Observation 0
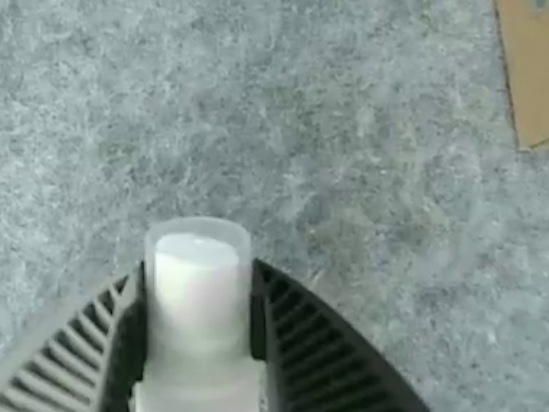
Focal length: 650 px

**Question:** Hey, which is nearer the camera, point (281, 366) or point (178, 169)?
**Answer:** Point (281, 366).

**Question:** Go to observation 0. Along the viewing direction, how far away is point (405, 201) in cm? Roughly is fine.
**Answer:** 18 cm.

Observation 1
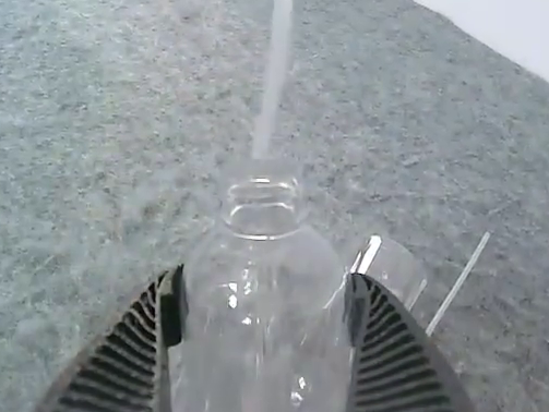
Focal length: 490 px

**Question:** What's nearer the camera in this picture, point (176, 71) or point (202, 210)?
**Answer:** Point (202, 210).

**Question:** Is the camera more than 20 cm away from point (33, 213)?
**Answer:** Yes.

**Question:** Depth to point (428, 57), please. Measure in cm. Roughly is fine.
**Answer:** 43 cm.

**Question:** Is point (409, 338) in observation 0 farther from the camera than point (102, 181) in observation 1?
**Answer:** No.

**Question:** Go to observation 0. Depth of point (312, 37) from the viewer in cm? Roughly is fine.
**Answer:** 19 cm.

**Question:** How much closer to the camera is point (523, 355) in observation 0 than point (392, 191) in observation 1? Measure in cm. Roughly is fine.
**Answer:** 14 cm.

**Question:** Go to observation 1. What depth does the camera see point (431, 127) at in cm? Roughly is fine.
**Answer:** 37 cm.

